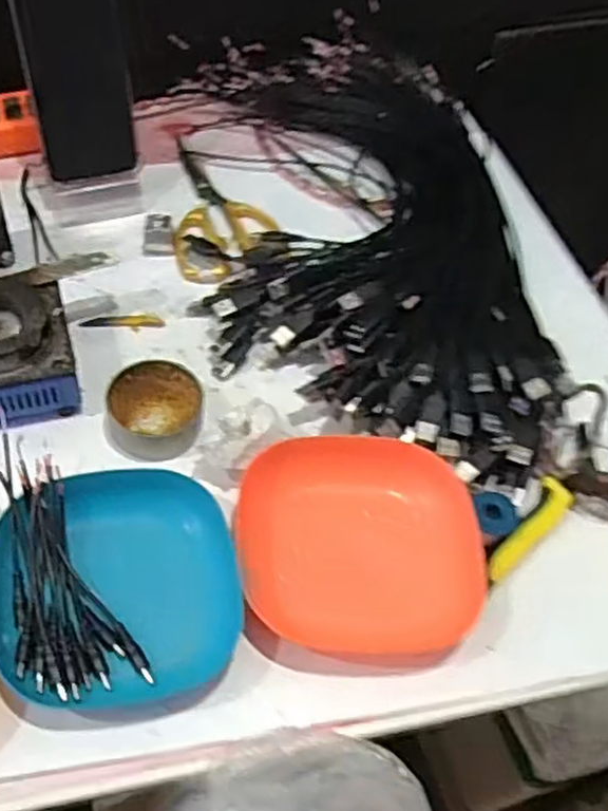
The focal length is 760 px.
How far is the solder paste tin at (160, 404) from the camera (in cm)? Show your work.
Edges: (154, 360), (154, 461)
Physical span across the line of sight ≈ 6.8 cm
Apparent span = 461 − 360 = 101 px
Depth = focal length × physical span / apparent span = 760 × 6.8 / 101 = 51.2 cm
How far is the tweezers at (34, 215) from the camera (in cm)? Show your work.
Edges: (26, 165), (46, 260)
Physical span across the line of sight ≈ 8.0 cm
Apparent span = √((46 − 26)² + (260 − 165)²) = 97 px
Depth = focal length × physical span / apparent span = 760 × 8.0 / 97 = 62.7 cm
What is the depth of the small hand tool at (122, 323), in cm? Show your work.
Edges: (79, 325), (164, 321)
Physical span across the line of sight ≈ 6.3 cm
Apparent span = √((164 − 79)² + (325 − 321)²) = 85 px
Depth = focal length × physical span / apparent span = 760 × 6.3 / 85 = 56.3 cm
